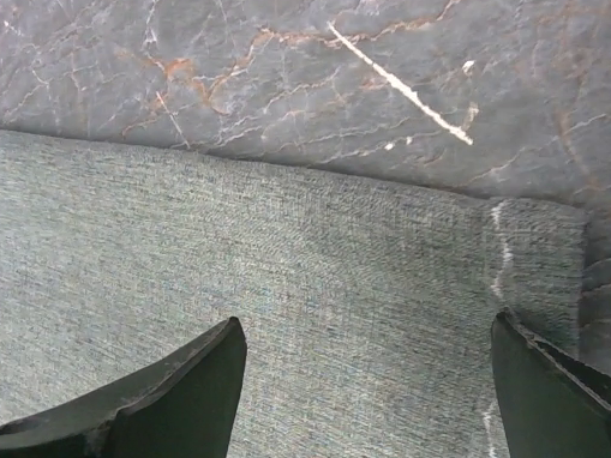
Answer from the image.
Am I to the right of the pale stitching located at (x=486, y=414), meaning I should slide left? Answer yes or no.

no

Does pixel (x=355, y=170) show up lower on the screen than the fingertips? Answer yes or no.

no

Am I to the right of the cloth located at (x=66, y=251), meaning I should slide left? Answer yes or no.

yes

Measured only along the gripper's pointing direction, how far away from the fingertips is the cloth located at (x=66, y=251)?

89 mm

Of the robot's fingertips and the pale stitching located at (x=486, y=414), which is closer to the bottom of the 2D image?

the pale stitching located at (x=486, y=414)

